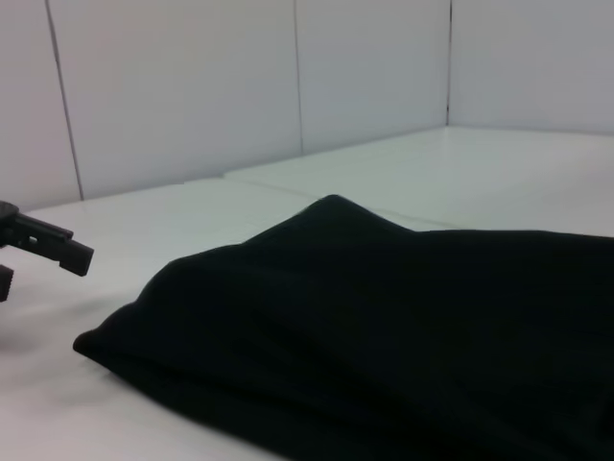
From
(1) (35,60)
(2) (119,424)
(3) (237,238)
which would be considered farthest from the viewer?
(1) (35,60)

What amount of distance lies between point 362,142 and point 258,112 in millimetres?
249

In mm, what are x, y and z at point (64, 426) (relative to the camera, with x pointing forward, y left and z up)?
(293, 124, -97)

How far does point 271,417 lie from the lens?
0.946 ft

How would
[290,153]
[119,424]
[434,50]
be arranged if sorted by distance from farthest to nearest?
1. [434,50]
2. [290,153]
3. [119,424]

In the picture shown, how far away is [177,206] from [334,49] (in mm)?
469

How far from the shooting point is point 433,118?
1.238m

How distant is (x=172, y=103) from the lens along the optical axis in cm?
86.1

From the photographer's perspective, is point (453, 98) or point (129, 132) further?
point (453, 98)

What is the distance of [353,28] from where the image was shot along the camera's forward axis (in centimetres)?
105.0

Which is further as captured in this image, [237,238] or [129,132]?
[129,132]

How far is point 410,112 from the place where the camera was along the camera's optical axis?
1.189m

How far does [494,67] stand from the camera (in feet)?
3.776

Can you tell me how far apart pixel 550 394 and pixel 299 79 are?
0.801 metres

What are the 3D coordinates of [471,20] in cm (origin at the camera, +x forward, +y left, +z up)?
(116.4, -31.5, 41.9)

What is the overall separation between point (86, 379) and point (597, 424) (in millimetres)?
268

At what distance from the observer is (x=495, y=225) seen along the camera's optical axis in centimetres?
57.0

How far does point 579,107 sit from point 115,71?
0.785 metres

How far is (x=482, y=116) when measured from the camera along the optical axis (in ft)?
3.929

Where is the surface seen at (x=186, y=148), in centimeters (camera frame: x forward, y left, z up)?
(89.0, 19.3, 12.7)

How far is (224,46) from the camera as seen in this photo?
2.938 feet

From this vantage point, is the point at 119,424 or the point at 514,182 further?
the point at 514,182

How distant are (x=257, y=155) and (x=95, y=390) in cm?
68.7
